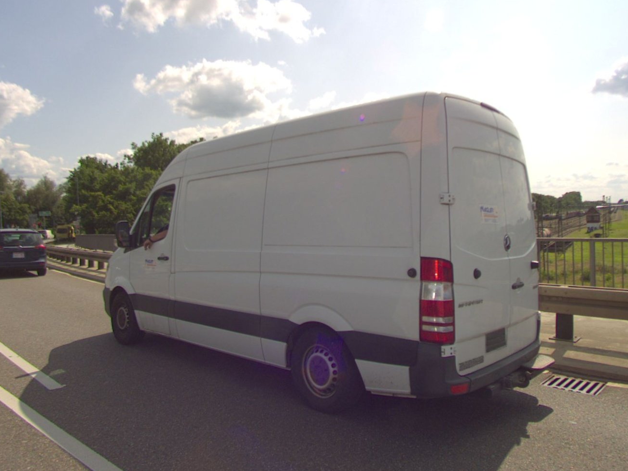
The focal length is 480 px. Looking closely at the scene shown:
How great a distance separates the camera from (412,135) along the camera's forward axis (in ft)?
11.3

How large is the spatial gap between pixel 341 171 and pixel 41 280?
51.6ft

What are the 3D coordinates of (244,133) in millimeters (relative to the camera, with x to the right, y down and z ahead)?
(-696, -1010, 4892)

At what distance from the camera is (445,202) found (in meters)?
3.25

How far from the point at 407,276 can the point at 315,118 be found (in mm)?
1653

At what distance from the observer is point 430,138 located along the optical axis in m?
3.35

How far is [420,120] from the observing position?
3.45m

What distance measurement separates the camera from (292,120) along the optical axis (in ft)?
14.7

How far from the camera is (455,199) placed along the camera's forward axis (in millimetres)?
3181

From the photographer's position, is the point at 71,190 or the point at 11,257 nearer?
the point at 11,257

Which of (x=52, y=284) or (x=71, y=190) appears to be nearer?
(x=52, y=284)

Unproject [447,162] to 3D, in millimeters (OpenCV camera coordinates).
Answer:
(911, -481, 3258)

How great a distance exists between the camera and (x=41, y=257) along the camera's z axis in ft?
53.2

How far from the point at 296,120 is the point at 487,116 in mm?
1794

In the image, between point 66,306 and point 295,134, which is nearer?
point 295,134

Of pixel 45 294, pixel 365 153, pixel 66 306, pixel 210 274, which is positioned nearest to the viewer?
pixel 365 153

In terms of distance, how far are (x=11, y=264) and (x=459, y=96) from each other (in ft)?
54.0

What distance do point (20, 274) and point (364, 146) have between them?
648 inches

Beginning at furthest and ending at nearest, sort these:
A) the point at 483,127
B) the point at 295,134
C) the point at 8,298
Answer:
the point at 8,298 → the point at 295,134 → the point at 483,127

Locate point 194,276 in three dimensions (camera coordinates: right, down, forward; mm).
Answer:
(-1275, 430, 5180)

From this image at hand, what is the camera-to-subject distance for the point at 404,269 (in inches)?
133

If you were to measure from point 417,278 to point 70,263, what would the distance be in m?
21.8

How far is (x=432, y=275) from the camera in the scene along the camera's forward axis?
3262 millimetres
